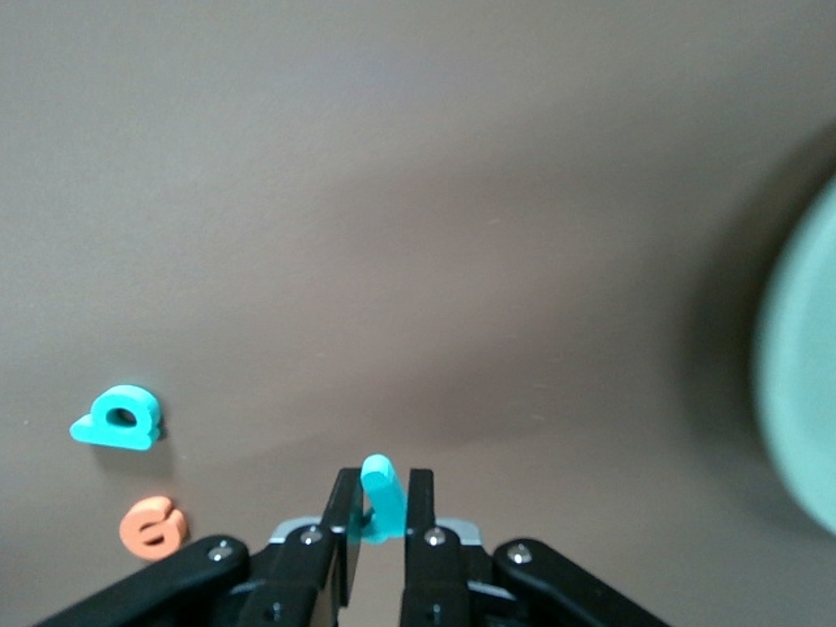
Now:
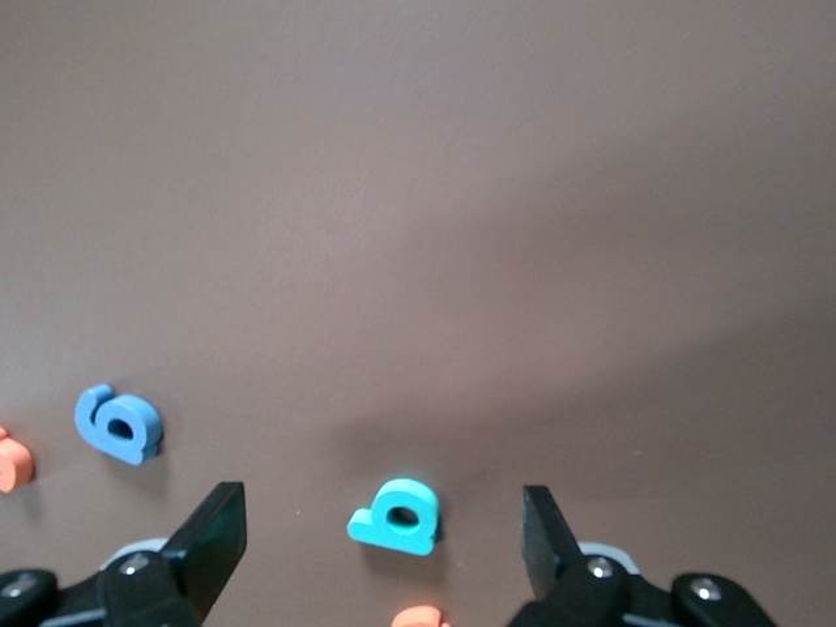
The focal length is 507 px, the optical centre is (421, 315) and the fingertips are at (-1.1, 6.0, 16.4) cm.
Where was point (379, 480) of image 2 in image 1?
[103, 387]
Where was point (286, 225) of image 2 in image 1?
out of view
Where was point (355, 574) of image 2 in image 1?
[88, 473]
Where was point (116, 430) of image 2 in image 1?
out of view
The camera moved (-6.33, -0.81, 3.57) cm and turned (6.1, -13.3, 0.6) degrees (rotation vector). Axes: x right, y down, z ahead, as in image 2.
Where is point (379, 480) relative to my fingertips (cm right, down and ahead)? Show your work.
Match in image 1: (103, 387)
Lens distortion: small
Without the rotation = (103, 387) rotated by (-6.1, 13.3, -0.6) degrees = (245, 435)
Shift in x = 245 - 379 = -134 px
Pixels from centre = 245 - 421 = -176 px
Depth = (focal length × move right - pixels from centre × move ahead) / shift = (507 × (-6.33) - (-176) × 3.57) / (-134) = (-3209.31 - (-628.32)) / (-134) = -2580.99 / (-134) = 19.3 cm
Right of the camera = (x - centre x) × depth / focal length = (379 - 421) × 19.3 / 507 = -1.6 cm
Down from the camera = (y - centre y) × depth / focal length = (480 - 315) × 19.3 / 507 = 6.3 cm
From the fingertips = (right, down, depth) - fingertips = (-1.6, 6.3, 19.3) - (-1.1, 6.0, 16.4) = (-0.5, 0.3, 2.9) cm
Would closing now pinch that exact spot? no
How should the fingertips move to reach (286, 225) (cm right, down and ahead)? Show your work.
Match in image 1: out of view, so can't triangulate
Depth ≈ 17.8 cm
Right of the camera = (x - centre x) × depth / focal length = (286 - 421) × 17.8 / 507 = -4.7 cm
Down from the camera = (y - centre y) × depth / focal length = (225 - 315) × 17.8 / 507 = -3.2 cm
From the fingertips = (right, down, depth) - fingertips = (-4.7, -3.2, 17.8) - (-1.1, 6.0, 16.4) = (-3.6, -9.2, 1.4) cm
Would closing now pinch that exact spot? no
